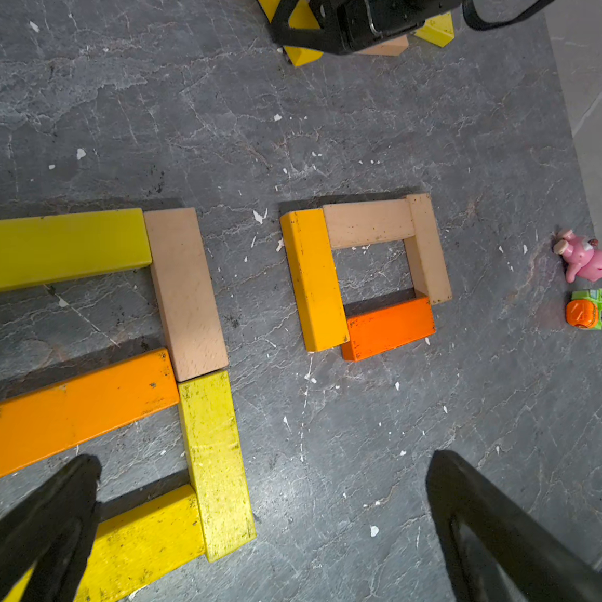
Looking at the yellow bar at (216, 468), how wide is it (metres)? 0.030 m
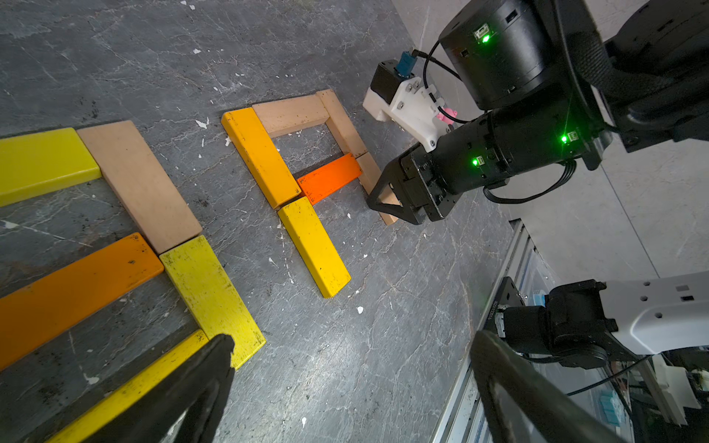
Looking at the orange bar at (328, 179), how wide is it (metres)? 0.029 m
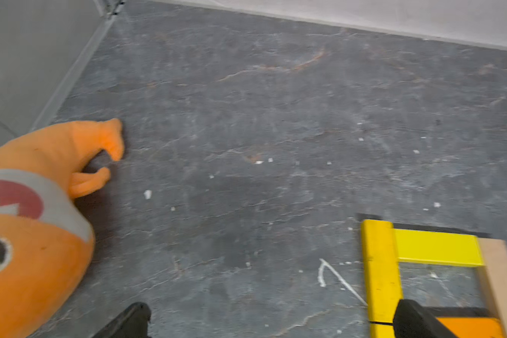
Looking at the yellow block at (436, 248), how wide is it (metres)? 0.031 m
